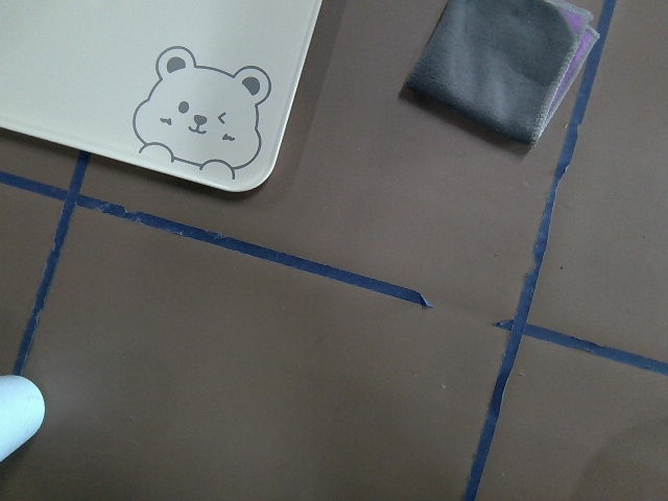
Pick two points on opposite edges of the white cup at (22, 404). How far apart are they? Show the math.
Actual size ~ 5.3 cm
Edge pixels: (22, 377), (22, 444)
Size in pixels = 444 - 377 = 67 px
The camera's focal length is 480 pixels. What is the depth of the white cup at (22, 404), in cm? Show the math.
Distance = focal length * actual size / size in pixels = 480 * 5.3 / 67 = 38.0 cm
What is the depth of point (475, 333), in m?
0.40
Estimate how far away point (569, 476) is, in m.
0.40
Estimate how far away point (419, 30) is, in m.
0.41
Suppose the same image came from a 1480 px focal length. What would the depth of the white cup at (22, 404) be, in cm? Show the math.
Distance = focal length * actual size / size in pixels = 1480 * 5.3 / 67 = 117.1 cm
